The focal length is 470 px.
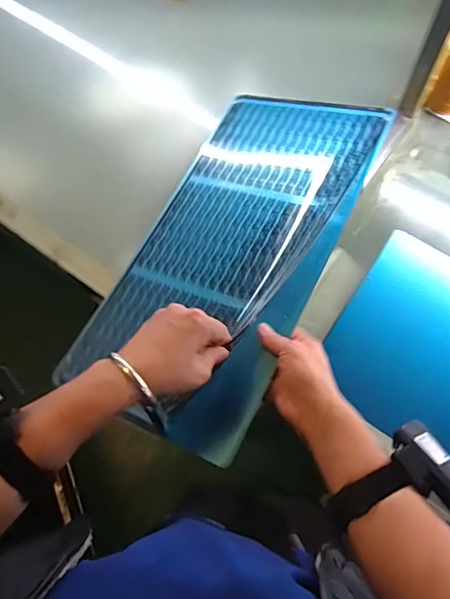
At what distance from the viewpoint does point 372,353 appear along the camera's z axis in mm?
603

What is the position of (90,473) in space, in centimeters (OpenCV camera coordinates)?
(-37.1, 48.4, 133.2)

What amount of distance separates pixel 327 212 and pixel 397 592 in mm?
393

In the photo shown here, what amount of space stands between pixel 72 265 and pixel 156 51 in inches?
16.76

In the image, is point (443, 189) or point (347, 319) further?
point (443, 189)

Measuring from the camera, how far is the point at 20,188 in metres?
0.809

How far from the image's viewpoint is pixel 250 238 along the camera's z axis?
601 millimetres

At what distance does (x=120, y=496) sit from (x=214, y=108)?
1027mm

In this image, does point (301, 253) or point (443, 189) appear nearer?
point (301, 253)

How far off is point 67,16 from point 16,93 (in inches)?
7.12

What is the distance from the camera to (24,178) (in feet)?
2.650

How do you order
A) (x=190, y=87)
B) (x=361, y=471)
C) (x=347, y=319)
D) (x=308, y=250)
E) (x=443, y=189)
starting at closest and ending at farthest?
(x=361, y=471), (x=308, y=250), (x=347, y=319), (x=443, y=189), (x=190, y=87)

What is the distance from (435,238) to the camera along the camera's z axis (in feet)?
2.176

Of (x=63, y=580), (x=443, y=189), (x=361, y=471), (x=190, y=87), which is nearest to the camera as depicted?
(x=63, y=580)

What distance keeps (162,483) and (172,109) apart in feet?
3.143

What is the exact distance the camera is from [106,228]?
886 mm

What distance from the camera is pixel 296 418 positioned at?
44.3cm

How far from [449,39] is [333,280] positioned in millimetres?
338

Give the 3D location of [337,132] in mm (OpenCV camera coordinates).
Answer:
(154, -227, 640)

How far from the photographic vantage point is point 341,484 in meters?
0.398

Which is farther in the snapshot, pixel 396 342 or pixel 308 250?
pixel 396 342

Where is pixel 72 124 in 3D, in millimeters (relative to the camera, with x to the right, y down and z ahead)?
(-259, -299, 821)

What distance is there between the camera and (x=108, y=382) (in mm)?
382
